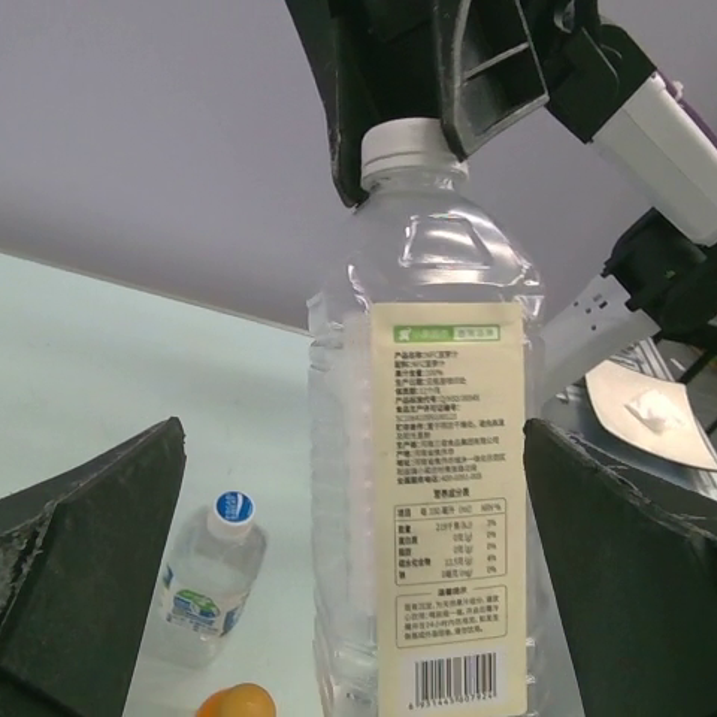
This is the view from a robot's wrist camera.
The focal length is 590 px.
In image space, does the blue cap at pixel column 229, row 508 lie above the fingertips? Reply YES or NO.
NO
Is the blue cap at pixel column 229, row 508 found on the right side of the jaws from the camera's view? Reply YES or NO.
NO
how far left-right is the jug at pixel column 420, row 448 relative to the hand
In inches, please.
Right by 0.9 in
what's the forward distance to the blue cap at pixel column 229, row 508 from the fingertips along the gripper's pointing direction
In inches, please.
3.6 in
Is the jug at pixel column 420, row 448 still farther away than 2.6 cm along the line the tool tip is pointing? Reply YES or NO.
NO
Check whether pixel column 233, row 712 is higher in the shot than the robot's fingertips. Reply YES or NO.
NO
